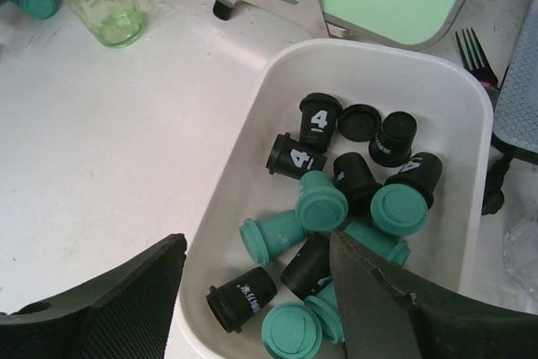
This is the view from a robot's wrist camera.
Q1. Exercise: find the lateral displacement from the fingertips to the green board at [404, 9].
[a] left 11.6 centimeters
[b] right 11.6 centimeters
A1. [b]

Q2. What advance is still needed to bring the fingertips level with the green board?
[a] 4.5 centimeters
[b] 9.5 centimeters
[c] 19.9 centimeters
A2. [c]

